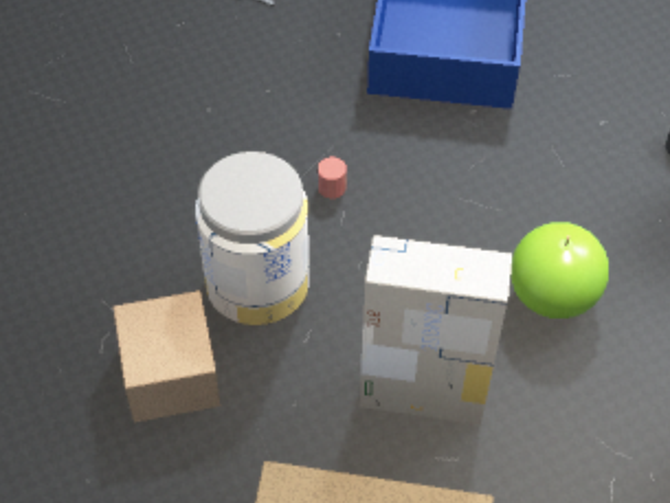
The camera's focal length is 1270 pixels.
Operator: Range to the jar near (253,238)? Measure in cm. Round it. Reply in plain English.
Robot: 87 cm.
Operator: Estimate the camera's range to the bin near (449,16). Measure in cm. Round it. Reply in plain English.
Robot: The depth is 115 cm.
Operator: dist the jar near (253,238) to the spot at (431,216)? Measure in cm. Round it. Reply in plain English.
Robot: It comes to 20 cm.
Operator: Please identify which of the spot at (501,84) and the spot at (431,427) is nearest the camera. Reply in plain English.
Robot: The spot at (431,427) is nearer.
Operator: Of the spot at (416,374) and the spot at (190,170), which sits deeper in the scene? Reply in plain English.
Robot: The spot at (190,170) is further.
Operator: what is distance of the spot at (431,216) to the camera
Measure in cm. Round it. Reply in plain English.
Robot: It's 103 cm away.
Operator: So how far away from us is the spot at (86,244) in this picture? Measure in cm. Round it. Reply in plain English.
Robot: 101 cm, roughly.
